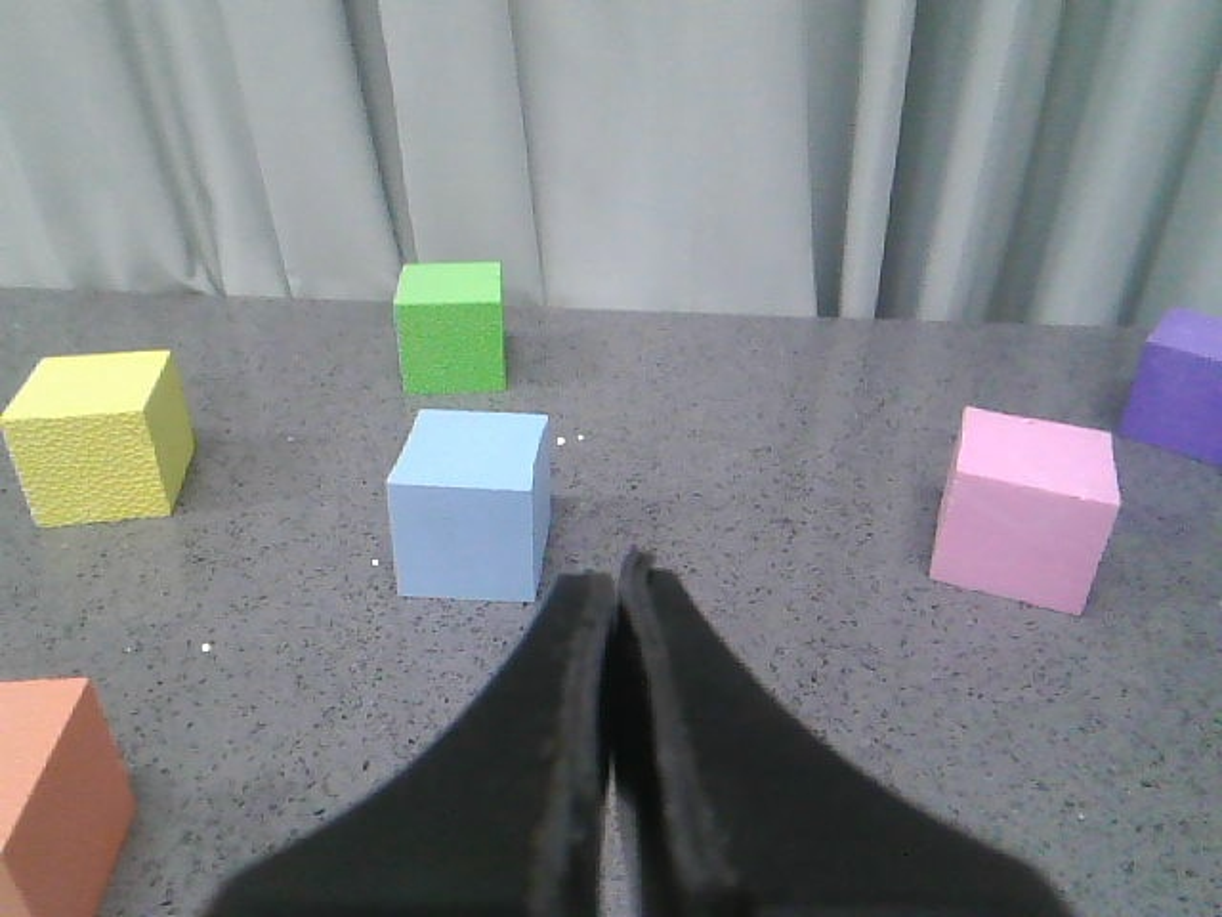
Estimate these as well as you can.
Input: To line the yellow cube at pixel [100, 438] up vertically with the blue block at pixel [468, 486] in the picture, must the yellow cube at pixel [100, 438] slide to the right?
[A] no
[B] yes
Output: [B]
Input: If the gripper ignored the item closer to the image's top edge, which of the pink cube at pixel [1028, 511] or the orange cube at pixel [65, 791] would it pick?
[A] the pink cube
[B] the orange cube
Output: [B]
Input: Of the two ends of the x-interval covering the pink cube at pixel [1028, 511] and the green cube at pixel [447, 304], which, left or right, is set by the green cube at pixel [447, 304]?
[A] left
[B] right
Output: [A]
Input: Would the left-right distance between the green cube at pixel [447, 304] and the pink cube at pixel [1028, 511] start shrinking if the green cube at pixel [447, 304] rolled toward the left of the picture?
[A] no
[B] yes
Output: [A]
Input: If the camera fired its flash, would the orange cube at pixel [65, 791] catch less of that light than the pink cube at pixel [1028, 511]?
[A] yes
[B] no
Output: [B]
Input: Panning which way, left or right, would bring the orange cube at pixel [65, 791] through the centre of the view before it exits?
[A] right
[B] left
Output: [B]
